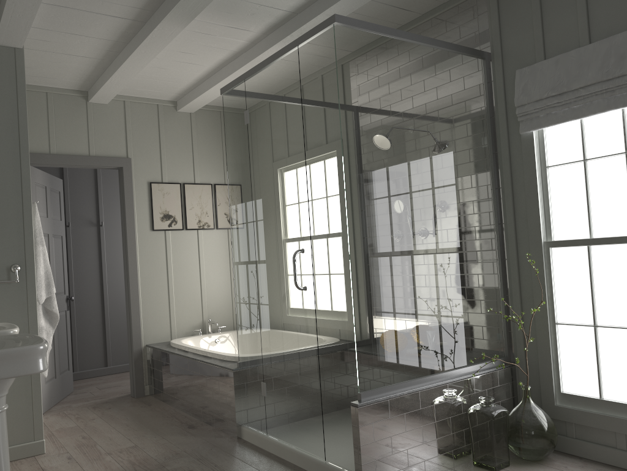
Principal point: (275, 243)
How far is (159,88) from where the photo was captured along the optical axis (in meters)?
4.91

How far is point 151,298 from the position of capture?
16.6 feet

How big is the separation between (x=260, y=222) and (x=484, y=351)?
1.53 m

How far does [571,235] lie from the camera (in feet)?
9.78

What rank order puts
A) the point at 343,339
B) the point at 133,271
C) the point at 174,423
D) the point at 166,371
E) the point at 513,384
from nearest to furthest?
1. the point at 343,339
2. the point at 513,384
3. the point at 174,423
4. the point at 166,371
5. the point at 133,271

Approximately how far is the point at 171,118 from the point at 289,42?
1.87 meters

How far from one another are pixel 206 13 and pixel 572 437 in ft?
10.9

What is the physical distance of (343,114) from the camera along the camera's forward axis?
268 centimetres

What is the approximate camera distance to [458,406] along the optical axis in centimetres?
295

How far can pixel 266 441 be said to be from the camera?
3.34 metres

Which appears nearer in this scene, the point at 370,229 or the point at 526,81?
the point at 370,229

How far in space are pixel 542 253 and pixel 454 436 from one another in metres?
1.14

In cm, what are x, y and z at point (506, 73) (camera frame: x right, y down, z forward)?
(137, -101, 322)

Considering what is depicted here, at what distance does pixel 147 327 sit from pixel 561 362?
3.43 meters

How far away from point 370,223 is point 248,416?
63.9 inches

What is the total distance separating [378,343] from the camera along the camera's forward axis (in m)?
2.72

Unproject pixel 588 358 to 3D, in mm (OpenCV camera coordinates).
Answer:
(1673, 612, 2898)

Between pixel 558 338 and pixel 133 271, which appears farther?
pixel 133 271

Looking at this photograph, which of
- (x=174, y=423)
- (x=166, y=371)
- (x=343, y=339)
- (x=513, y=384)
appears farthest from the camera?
(x=166, y=371)

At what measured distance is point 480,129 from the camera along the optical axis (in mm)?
3270

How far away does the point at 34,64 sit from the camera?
4165mm

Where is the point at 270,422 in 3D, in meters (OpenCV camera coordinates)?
(-0.03, 1.10, 3.33)

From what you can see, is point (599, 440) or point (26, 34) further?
point (26, 34)
